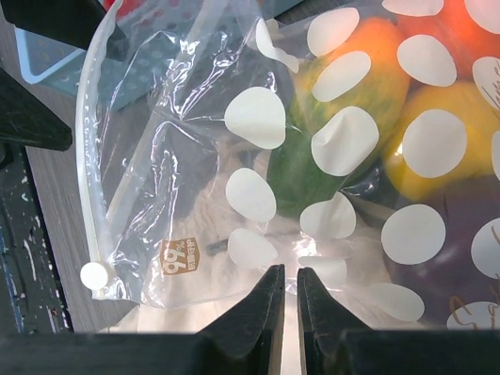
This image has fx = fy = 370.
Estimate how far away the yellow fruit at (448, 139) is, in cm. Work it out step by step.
Actual size ~ 6.3 cm
Edge pixels: (418, 200), (475, 86)
Apparent size = sqrt((475 - 418)**2 + (200 - 86)**2) = 127 px
Depth = focal length * actual size / apparent size = 370 * 6.3 / 127 = 18.4 cm
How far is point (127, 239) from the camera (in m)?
0.19
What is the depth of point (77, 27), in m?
0.23
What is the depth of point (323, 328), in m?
0.09
